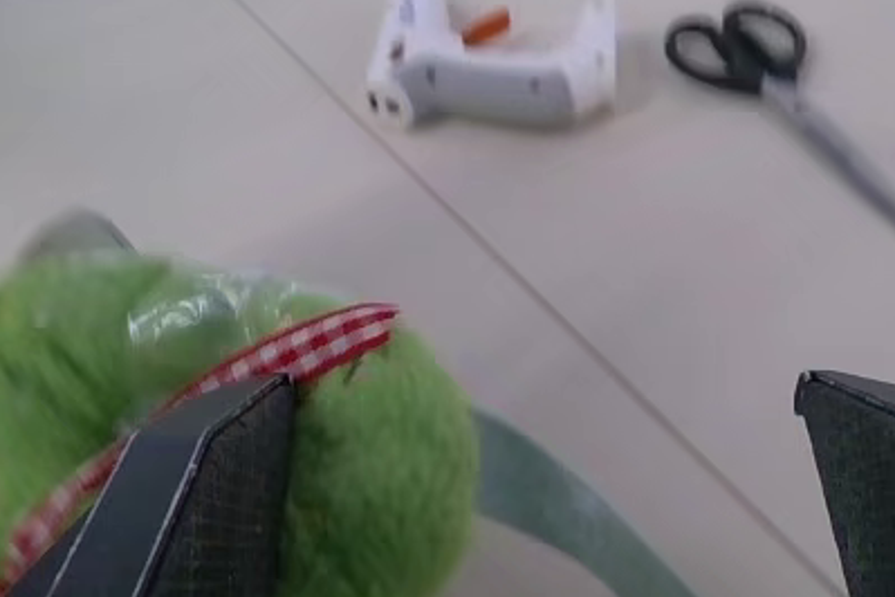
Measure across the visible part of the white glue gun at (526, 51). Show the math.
Physical size ≈ 12.4 cm
Edge pixels: (375, 51), (615, 51)
Size in pixels = 615 - 375 = 240 px
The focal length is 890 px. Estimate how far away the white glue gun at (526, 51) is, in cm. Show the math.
Depth = focal length * physical size / size in pixels = 890 * 12.4 / 240 = 46.0 cm
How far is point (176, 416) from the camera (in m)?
0.081
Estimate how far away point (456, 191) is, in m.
0.415
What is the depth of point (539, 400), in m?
0.327
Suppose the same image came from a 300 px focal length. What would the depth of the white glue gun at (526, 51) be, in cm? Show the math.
Depth = focal length * physical size / size in pixels = 300 * 12.4 / 240 = 15.5 cm
